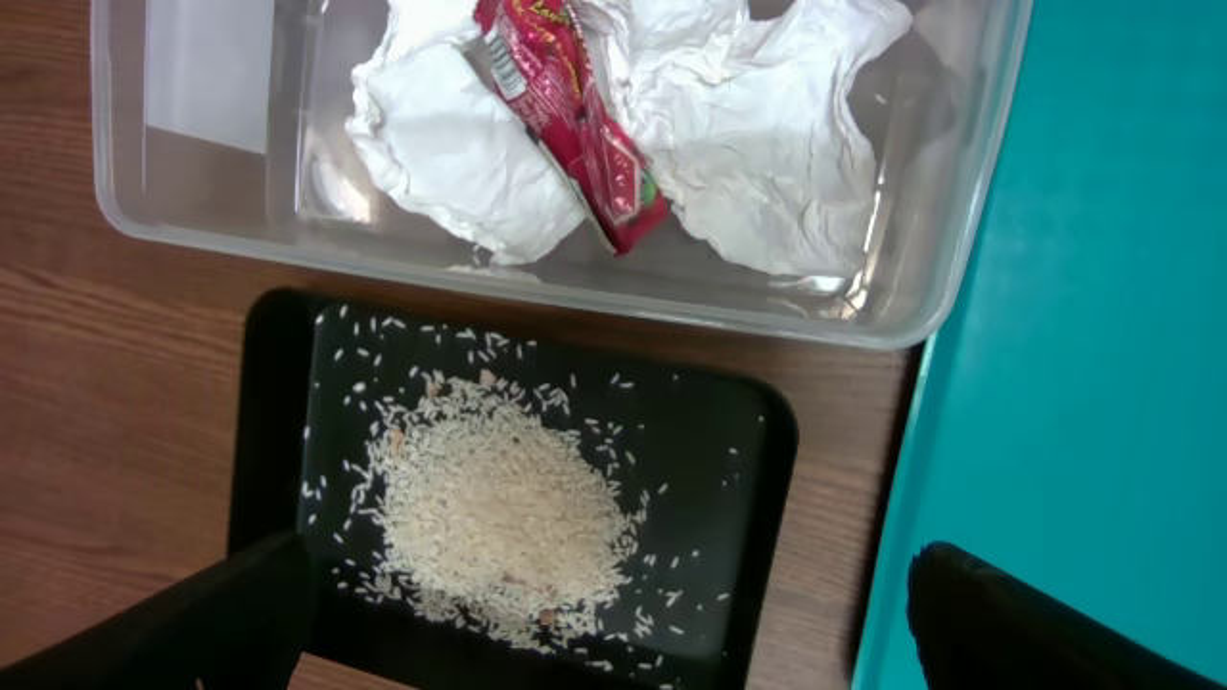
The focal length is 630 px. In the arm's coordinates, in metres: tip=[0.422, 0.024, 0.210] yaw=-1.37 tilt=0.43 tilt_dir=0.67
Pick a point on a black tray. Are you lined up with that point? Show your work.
Black tray: at (704, 413)
Going straight down, the gripper lands at: (700, 384)
Gap right in the picture ≈ 0.003 m
Gap up in the picture ≈ -0.015 m
Picture right, in the arm's axes = (cos(yaw), sin(yaw)) = (cos(-1.37), sin(-1.37)) = (0.199, -0.980)
Picture up, in the arm's axes = (-sin(yaw), cos(yaw)) = (0.980, 0.199)
Move = gap right × picture right + gap up × picture up = 0.003 × (0.199, -0.980) + (-0.015) × (0.980, 0.199) = (-0.014, -0.006) m
New position = tip + move = (0.422, 0.024) + (-0.014, -0.006) = (0.408, 0.018) m
Distance to move = √((-0.014)² + (-0.006)²) = 0.015 m
Lined up (within 0.02 m)? 0.015 < 0.02, so yes
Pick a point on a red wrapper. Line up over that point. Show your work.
Red wrapper: at (533, 41)
Going straight down, the gripper lands at: (700, 384)
Gap right in the picture ≈ -0.072 m
Gap up in the picture ≈ 0.150 m
Picture right, in the arm's axes = (cos(yaw), sin(yaw)) = (cos(-1.37), sin(-1.37)) = (0.199, -0.980)
Picture up, in the arm's axes = (-sin(yaw), cos(yaw)) = (0.980, 0.199)
Move = gap right × picture right + gap up × picture up = -0.072 × (0.199, -0.980) + 0.150 × (0.980, 0.199) = (0.133, 0.100) m
New position = tip + move = (0.422, 0.024) + (0.133, 0.100) = (0.555, 0.124) m
Distance to move = √(0.133² + 0.100²) = 0.166 m
Lined up to begin with (within 0.02 m)? 0.166 ≥ 0.02, so no
